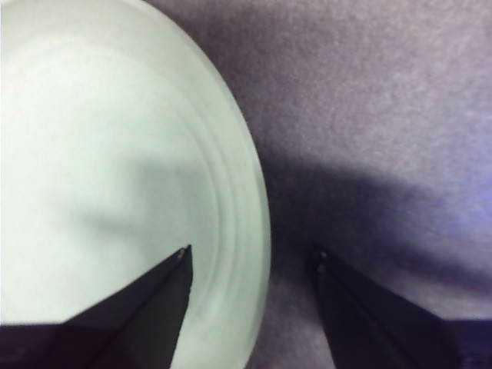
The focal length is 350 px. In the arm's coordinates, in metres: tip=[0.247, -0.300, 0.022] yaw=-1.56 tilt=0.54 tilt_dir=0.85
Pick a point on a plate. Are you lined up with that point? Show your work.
Plate: at (131, 164)
Spot straight below the gripper: (253, 254)
Error right in the image ≈ -0.059 m
Error up in the image ≈ 0.036 m
Image right, in the arm's axes = (cos(yaw), sin(yaw)) = (cos(-1.56), sin(-1.56)) = (0.011, -1.000)
Image up, in the arm's axes = (-sin(yaw), cos(yaw)) = (1.000, 0.011)
Move = error right × image right + error up × image up = -0.059 × (0.011, -1.000) + 0.036 × (1.000, 0.011) = (0.035, 0.059) m
New position = tip + move = (0.247, -0.300) + (0.035, 0.059) = (0.282, -0.241) m
Distance to move = √(0.035² + 0.059²) = 0.069 m
Lined up (within 0.02 m)? 0.069 ≥ 0.02, so no
